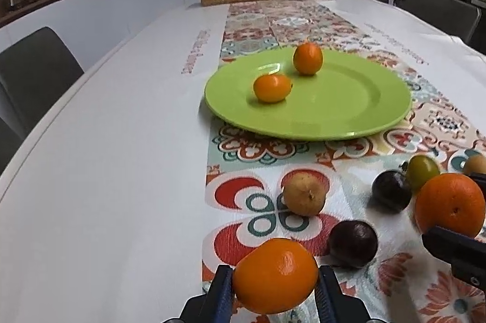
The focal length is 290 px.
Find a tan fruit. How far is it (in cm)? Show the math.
Position in the image: (304, 194)
Edge pixels: (298, 215), (310, 171)
Size in the image = sqrt((310 - 298)^2 + (215 - 171)^2) = 46 px
Actual size ≈ 2.8 cm
Distance from the camera = focal length * actual size / size in the image = 290 * 2.8 / 46 = 17.7 cm
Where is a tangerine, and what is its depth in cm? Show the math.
Position in the image: (275, 276)
Edge pixels: (241, 303), (309, 251)
Size in the image = sqrt((309 - 241)^2 + (303 - 251)^2) = 86 px
Actual size ≈ 3.4 cm
Distance from the camera = focal length * actual size / size in the image = 290 * 3.4 / 86 = 11.5 cm
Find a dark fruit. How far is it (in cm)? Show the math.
Position in the image: (354, 243)
Edge pixels: (352, 219), (352, 270)
Size in the image = 270 - 219 = 51 px
Actual size ≈ 2.9 cm
Distance from the camera = focal length * actual size / size in the image = 290 * 2.9 / 51 = 16.5 cm
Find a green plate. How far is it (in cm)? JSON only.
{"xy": [352, 116], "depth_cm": 25.8}
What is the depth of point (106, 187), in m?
0.218
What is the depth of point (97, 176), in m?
0.230
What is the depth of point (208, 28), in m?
0.567
